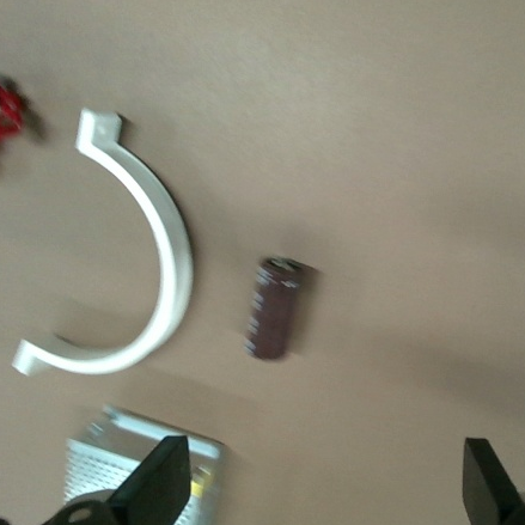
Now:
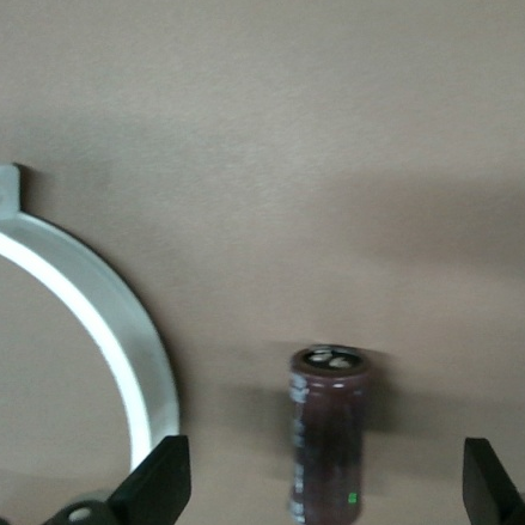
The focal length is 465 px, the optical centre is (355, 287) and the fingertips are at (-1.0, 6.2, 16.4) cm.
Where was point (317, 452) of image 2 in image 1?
[265, 315]
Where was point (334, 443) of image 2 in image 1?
[276, 310]
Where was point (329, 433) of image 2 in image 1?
[274, 306]
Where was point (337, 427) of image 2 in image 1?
[280, 303]
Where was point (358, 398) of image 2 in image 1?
[294, 289]
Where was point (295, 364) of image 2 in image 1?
[263, 263]
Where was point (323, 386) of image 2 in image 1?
[276, 279]
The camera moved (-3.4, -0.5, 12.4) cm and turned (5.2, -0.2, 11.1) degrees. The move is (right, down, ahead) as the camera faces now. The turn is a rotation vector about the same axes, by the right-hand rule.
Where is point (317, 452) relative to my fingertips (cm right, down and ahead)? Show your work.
In image 1: (265, 315)
Lens distortion: small
Without the rotation = (265, 315) rotated by (-5.2, 0.2, -11.1) degrees = (277, 374)
Shift in y = 374 - 452 = -78 px
Pixels from centre = 374 - 287 = 87 px
Depth = (focal length * move down - pixels from centre * move ahead) / shift = (465 * (-0.5) - 87 * 12.4) / (-78) = (-232.5 - 1078.8) / (-78) = -1311.3 / (-78) = 16.8 cm
Right of the camera = (x - centre x) * depth / focal length = (317 - 355) * 16.8 / 465 = -1.4 cm
Down from the camera = (y - centre y) * depth / focal length = (452 - 287) * 16.8 / 465 = 6.0 cm
From the fingertips = (right, down, depth) - fingertips = (-1.4, 6.0, 16.8) - (-1.0, 6.2, 16.4) = (-0.4, -0.2, 0.4) cm
Would the fingertips close on that exact spot? yes
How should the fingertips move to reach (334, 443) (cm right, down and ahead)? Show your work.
In image 1: (276, 310)
Lens distortion: small
Without the rotation = (276, 310) rotated by (-5.2, 0.2, -11.1) degrees = (287, 367)
Shift in y = 367 - 443 = -76 px
Pixels from centre = 367 - 287 = 80 px
Depth = (focal length * move down - pixels from centre * move ahead) / shift = (465 * (-0.5) - 80 * 12.4) / (-76) = (-232.5 - 992) / (-76) = -1224.5 / (-76) = 16.1 cm
Right of the camera = (x - centre x) * depth / focal length = (334 - 355) * 16.1 / 465 = -0.7 cm
Down from the camera = (y - centre y) * depth / focal length = (443 - 287) * 16.1 / 465 = 5.4 cm
From the fingertips = (right, down, depth) - fingertips = (-0.7, 5.4, 16.1) - (-1.0, 6.2, 16.4) = (0.3, -0.8, -0.3) cm
Would the fingertips close on that exact spot? yes
